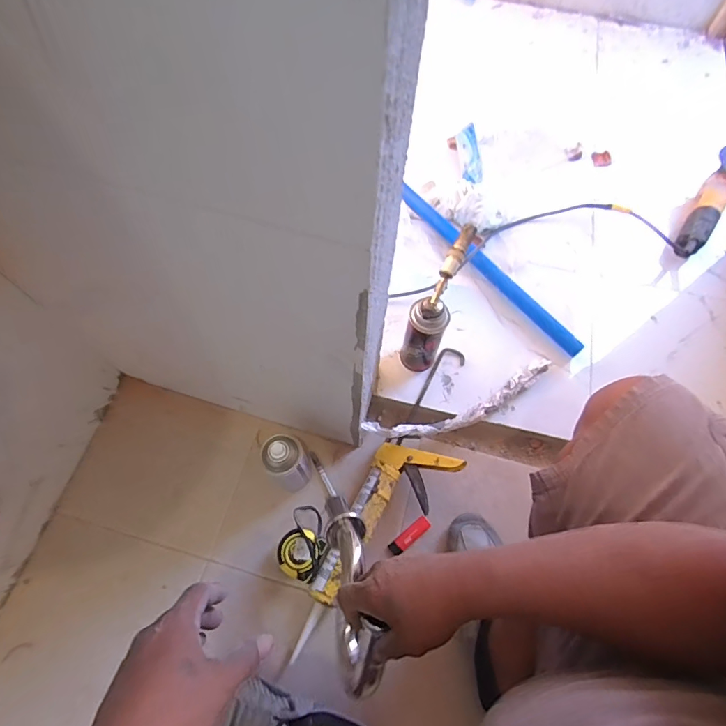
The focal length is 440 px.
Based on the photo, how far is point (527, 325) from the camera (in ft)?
2.910

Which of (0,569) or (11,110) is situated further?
(0,569)

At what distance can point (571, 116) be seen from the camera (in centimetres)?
111.8

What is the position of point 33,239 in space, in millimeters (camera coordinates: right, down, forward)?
(-420, -157, 550)

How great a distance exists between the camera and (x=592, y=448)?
0.469m

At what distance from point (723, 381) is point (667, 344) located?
118mm

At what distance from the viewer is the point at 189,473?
31.84 inches

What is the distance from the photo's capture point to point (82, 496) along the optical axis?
2.479 ft

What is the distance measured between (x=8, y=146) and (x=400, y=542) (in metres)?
0.761

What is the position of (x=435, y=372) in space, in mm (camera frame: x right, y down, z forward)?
(141, 19, 844)

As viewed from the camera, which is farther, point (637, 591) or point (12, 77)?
point (12, 77)

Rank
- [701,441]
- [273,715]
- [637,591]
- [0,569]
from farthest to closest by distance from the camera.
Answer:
[0,569], [273,715], [701,441], [637,591]

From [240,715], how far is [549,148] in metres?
1.327

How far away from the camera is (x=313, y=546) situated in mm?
713

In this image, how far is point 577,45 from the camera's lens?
127.6 cm

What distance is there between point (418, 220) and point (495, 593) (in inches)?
31.98

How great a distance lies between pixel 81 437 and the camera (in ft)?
2.495

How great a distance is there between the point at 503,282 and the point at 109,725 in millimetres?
874

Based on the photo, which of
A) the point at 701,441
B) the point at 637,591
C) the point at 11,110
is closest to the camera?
the point at 637,591

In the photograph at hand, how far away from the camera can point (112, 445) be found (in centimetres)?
79.2

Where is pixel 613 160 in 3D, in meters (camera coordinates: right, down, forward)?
(0.631, -0.510, 1.097)

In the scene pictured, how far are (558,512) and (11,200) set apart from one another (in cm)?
72.2

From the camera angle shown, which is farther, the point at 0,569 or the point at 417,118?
the point at 417,118
